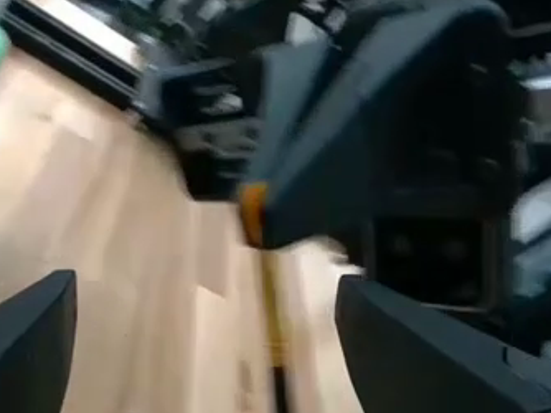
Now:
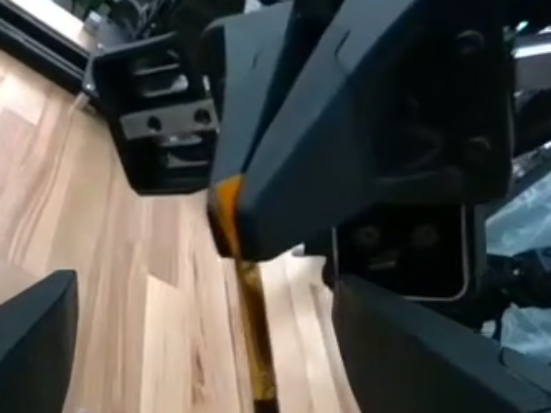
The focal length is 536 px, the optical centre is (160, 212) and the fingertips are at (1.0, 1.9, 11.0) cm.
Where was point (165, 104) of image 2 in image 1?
[219, 121]
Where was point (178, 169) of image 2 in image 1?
[228, 179]
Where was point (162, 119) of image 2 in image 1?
[216, 134]
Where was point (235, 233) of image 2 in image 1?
[259, 229]
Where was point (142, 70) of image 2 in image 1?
[199, 88]
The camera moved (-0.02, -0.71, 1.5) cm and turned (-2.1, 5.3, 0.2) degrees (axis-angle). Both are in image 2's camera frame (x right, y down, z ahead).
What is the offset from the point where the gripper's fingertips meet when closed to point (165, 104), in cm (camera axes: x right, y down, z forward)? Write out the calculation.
In image 1: (219, 121)
Lens distortion: small
With the camera's turn undone = (219, 121) rotated by (2.1, -5.3, -0.2) degrees = (169, 101)
Parallax in x = 169 - 165 = 4 px, too small to triangulate
Depth ~ 18.9 cm
Right of the camera = (x - centre x) * depth / focal length = (165 - 160) * 18.9 / 536 = 0.2 cm
Down from the camera = (y - centre y) * depth / focal length = (104 - 212) * 18.9 / 536 = -3.8 cm
From the fingertips = (right, down, depth) - fingertips = (0.2, -3.8, 18.9) - (1.0, 1.9, 11.0) = (-0.8, -5.7, 7.9) cm
Would the fingertips close on that exact spot? no
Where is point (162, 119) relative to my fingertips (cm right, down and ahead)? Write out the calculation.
In image 1: (216, 134)
Lens distortion: small, but the parallax is too slight for a reliable depth
Depth ~ 18.8 cm
Right of the camera = (x - centre x) * depth / focal length = (162 - 160) * 18.8 / 536 = 0.1 cm
Down from the camera = (y - centre y) * depth / focal length = (119 - 212) * 18.8 / 536 = -3.3 cm
From the fingertips = (right, down, depth) - fingertips = (0.1, -3.3, 18.8) - (1.0, 1.9, 11.0) = (-0.9, -5.2, 7.8) cm
Would the fingertips close on that exact spot? no
